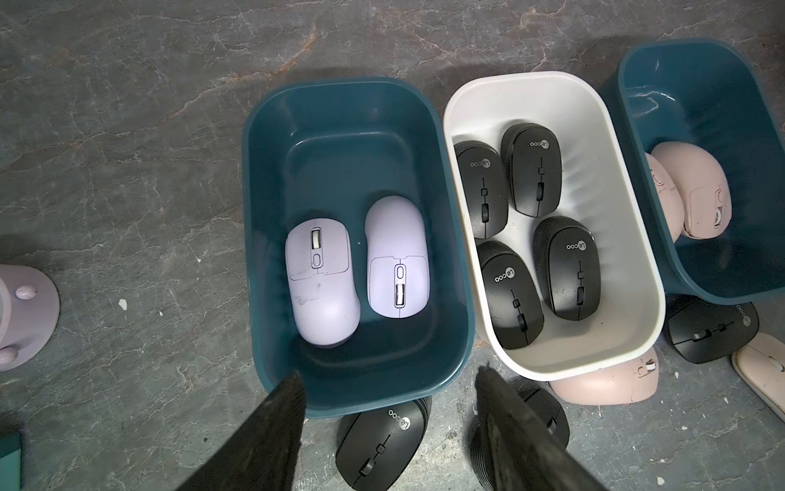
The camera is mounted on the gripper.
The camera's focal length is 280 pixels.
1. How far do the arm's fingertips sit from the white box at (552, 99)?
30.8 cm.
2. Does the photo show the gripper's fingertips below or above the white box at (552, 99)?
Below.
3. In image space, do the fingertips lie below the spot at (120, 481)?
No.
